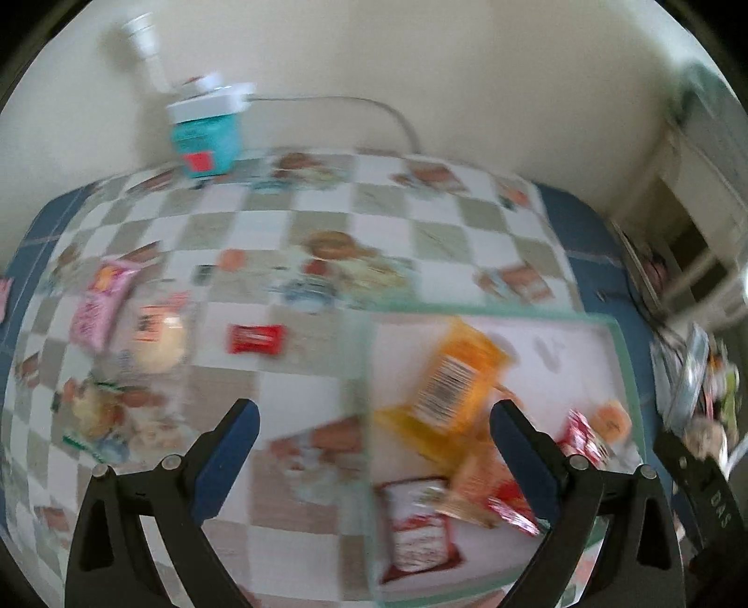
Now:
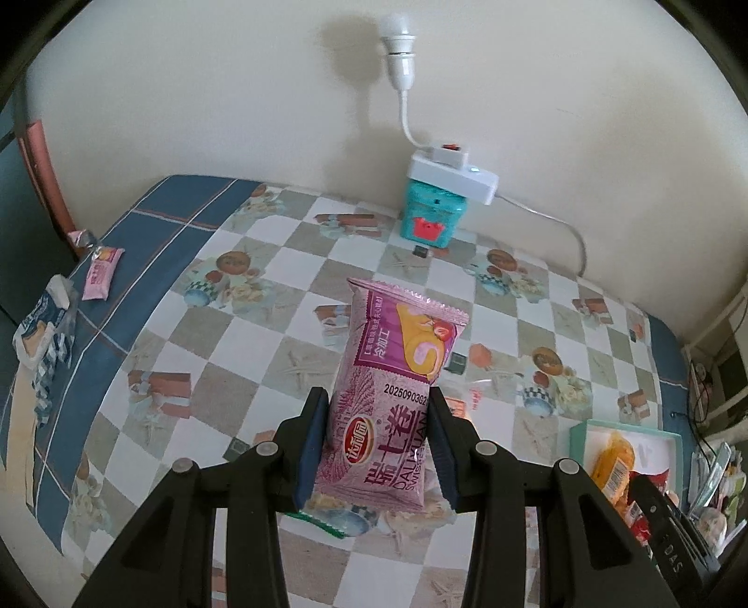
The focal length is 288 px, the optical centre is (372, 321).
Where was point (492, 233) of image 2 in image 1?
[286, 141]
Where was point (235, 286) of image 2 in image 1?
[66, 272]
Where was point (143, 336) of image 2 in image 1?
[20, 336]
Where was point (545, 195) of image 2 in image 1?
[320, 78]
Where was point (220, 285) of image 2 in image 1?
[58, 276]
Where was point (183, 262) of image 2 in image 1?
[41, 270]
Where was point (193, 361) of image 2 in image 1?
[40, 341]
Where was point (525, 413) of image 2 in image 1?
[284, 312]
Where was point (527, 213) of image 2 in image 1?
[310, 105]
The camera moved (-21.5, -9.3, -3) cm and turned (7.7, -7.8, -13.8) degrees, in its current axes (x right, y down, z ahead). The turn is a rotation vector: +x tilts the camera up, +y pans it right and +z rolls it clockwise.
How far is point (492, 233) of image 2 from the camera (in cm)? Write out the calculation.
In image 1: (286, 141)
Lens distortion: too large to triangulate
Estimated depth ≈ 43.0 cm
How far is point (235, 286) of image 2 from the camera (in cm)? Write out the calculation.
In image 1: (66, 272)
Lens distortion: too large to triangulate
Estimated depth ≈ 32.5 cm
